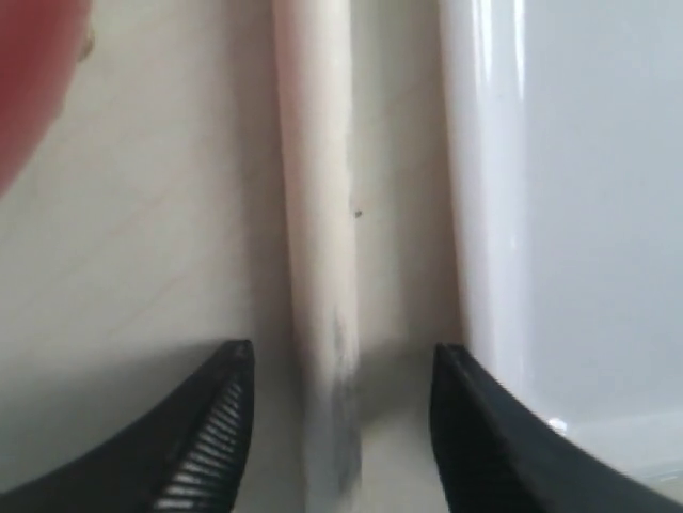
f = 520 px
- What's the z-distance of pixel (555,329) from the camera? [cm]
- 12 cm
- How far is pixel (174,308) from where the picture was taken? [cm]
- 12 cm
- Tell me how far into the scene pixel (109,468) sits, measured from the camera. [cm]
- 7 cm
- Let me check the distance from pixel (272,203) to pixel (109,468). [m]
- 0.06 m
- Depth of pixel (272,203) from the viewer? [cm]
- 11 cm
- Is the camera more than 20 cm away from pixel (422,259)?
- No
